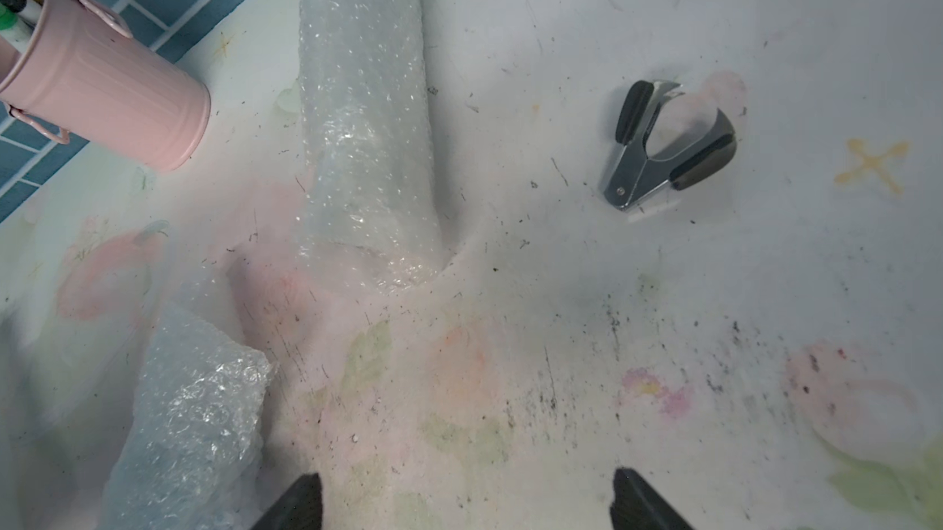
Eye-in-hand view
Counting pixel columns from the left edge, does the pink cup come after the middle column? no
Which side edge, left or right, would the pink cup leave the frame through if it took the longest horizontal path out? right
